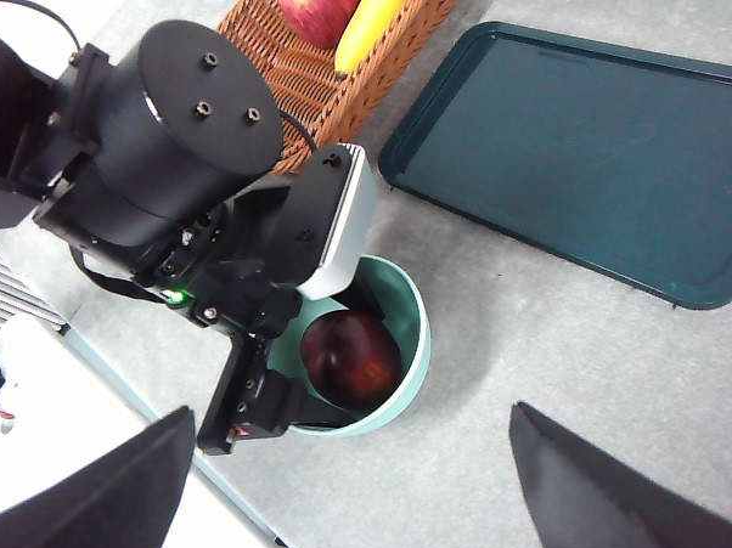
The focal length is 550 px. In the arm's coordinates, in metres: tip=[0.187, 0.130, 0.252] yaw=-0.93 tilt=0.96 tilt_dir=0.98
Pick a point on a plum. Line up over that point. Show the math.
Plum: at (350, 360)
Where the gripper would land: (529, 528)
Gap right in the picture ≈ -0.075 m
Gap up in the picture ≈ 0.083 m
Picture right, in the arm's axes = (cos(yaw), sin(yaw)) = (cos(-0.93), sin(-0.93)) = (0.598, -0.802)
Picture up, in the arm's axes = (-sin(yaw), cos(yaw)) = (0.802, 0.598)
Move = gap right · picture right + gap up · picture up = -0.075 · (0.598, -0.802) + 0.083 · (0.802, 0.598) = (0.022, 0.110) m
New position = tip + move = (0.187, 0.130) + (0.022, 0.110) = (0.209, 0.240) m
Length of the move = √(0.022² + 0.110²) = 0.112 m
Lined up to begin with (within 0.02 m)? 0.112 ≥ 0.02, so no
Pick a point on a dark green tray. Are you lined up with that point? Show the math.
Dark green tray: at (562, 146)
Where the gripper would land: (529, 528)
Gap right in the picture ≈ 0.061 m
Gap up in the picture ≈ 0.243 m
Picture right, in the arm's axes = (cos(yaw), sin(yaw)) = (cos(-0.93), sin(-0.93)) = (0.598, -0.802)
Picture up, in the arm's axes = (-sin(yaw), cos(yaw)) = (0.802, 0.598)
Move = gap right · picture right + gap up · picture up = 0.061 · (0.598, -0.802) + 0.243 · (0.802, 0.598) = (0.231, 0.096) m
New position = tip + move = (0.187, 0.130) + (0.231, 0.096) = (0.418, 0.226) m
Length of the move = √(0.231² + 0.096²) = 0.250 m
Lined up (within 0.02 m)? 0.250 ≥ 0.02, so no
